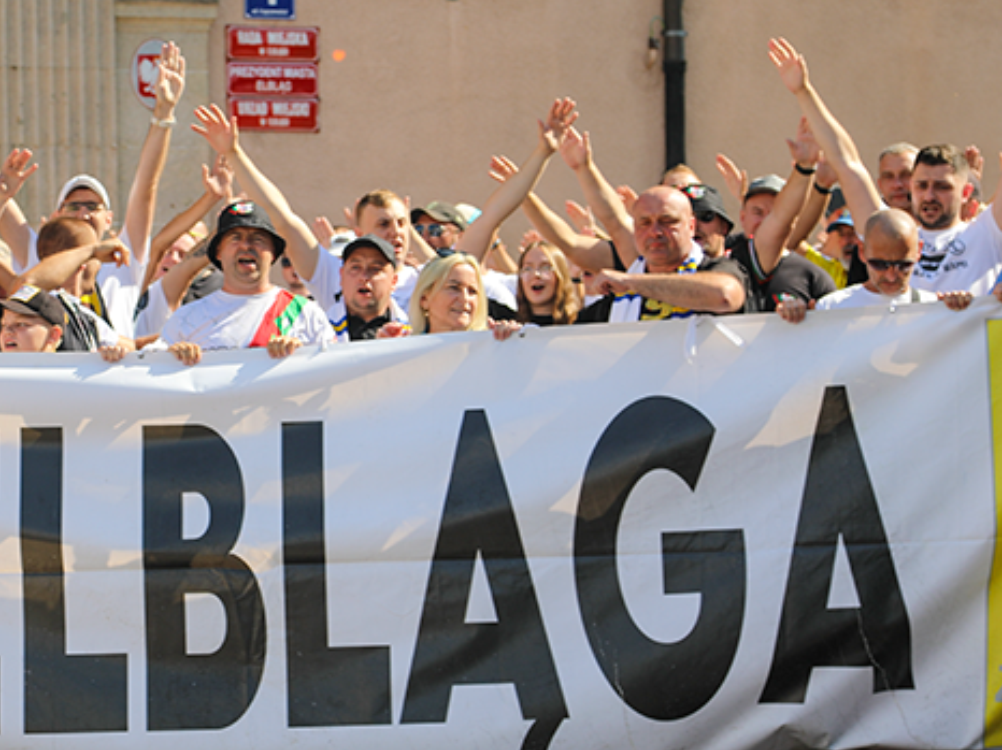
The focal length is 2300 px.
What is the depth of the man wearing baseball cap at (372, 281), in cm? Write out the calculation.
Opposite edges: (372, 234), (372, 339)
Physical span ≈ 36.9 cm
Span in the image = 339 − 234 = 105 px
Depth = focal length × physical span ÷ span in the image = 2300 × 36.9 ÷ 105 = 808.3 cm
